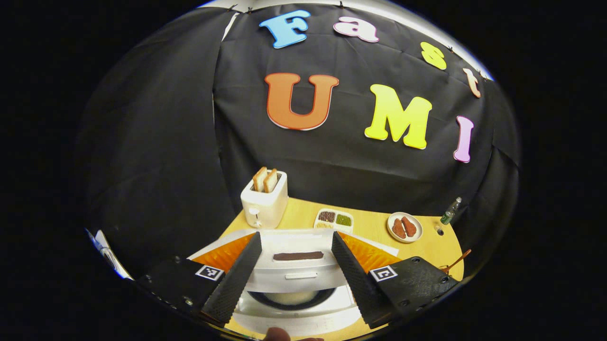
How far does the camera sit from the white toaster @ (264, 204)?

41.4 cm

How far does the camera sit from the surface at (206, 178)?

63.6 cm

How far does the camera sit from the pale wooden table @ (374, 227)?

52.4 cm

How far does the camera sit from the surface at (330, 180)?

68.3 cm

How far does the camera sit from the surface at (259, 129)?

63.8 cm

How far does the camera sit from the surface at (203, 96)?

48.4 cm

